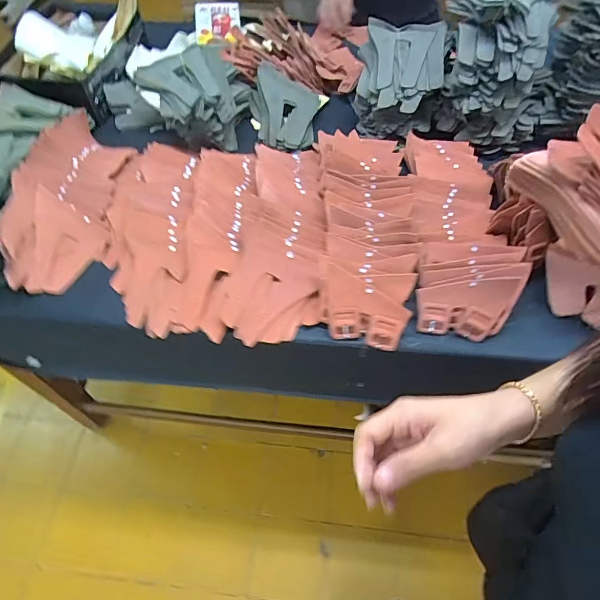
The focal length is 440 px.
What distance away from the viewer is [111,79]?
101.2 centimetres

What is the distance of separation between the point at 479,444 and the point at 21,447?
4.969 feet

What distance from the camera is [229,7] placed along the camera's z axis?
1069 millimetres

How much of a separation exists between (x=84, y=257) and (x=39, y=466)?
91.3 centimetres

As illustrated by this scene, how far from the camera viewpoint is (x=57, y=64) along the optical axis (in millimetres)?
951

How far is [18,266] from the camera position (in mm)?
734

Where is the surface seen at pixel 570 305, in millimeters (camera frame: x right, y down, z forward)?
(433, 8, 699)

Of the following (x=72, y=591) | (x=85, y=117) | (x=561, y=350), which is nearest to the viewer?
(x=561, y=350)

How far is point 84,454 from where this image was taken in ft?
4.502

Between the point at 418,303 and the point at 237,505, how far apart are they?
3.006 ft

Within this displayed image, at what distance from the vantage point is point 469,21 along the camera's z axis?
2.668 ft

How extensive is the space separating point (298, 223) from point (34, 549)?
122.8 cm

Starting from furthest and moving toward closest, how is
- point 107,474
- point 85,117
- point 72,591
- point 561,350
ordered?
point 107,474, point 72,591, point 85,117, point 561,350

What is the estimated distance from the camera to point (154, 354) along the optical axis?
76.5 cm

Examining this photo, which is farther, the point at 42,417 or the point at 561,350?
the point at 42,417

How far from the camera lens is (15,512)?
1.302m

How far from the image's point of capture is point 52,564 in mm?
1222

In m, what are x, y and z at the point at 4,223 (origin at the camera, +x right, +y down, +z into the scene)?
(-0.495, -0.128, 0.732)

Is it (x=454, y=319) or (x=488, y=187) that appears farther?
(x=488, y=187)

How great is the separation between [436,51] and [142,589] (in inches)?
57.60

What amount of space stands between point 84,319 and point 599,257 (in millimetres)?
800

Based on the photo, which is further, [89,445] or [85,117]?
[89,445]

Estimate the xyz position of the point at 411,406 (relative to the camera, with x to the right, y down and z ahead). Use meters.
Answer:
(0.090, 0.085, 0.351)
